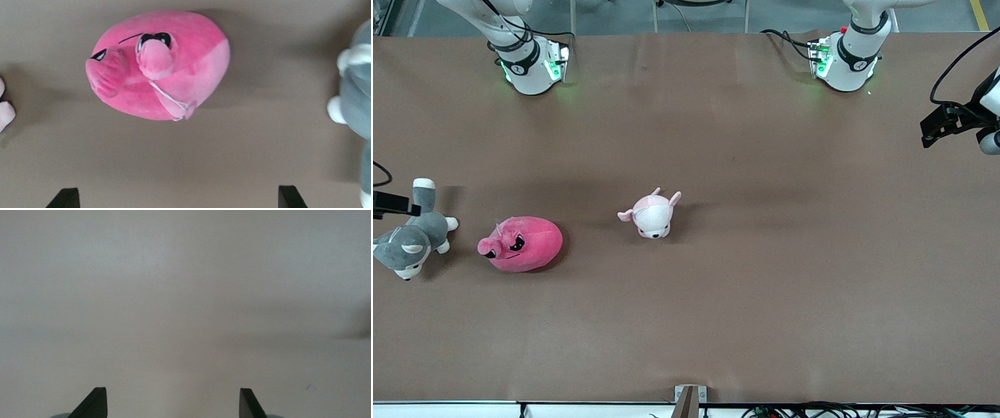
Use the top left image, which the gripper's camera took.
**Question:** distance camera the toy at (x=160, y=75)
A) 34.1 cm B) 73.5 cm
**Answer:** A) 34.1 cm

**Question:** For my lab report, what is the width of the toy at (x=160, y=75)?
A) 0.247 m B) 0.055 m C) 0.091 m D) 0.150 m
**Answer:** D) 0.150 m

